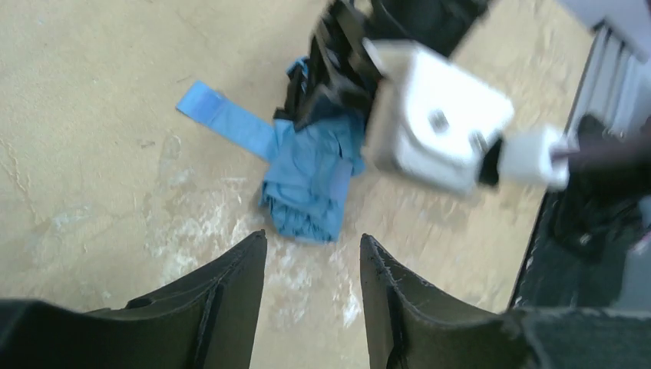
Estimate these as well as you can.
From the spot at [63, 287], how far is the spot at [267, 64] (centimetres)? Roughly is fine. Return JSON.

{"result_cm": 23}

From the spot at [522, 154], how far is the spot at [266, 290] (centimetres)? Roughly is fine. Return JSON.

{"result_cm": 20}

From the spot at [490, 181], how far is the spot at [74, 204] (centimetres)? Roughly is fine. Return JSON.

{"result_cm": 25}

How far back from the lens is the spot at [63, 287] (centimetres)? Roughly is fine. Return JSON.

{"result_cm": 21}

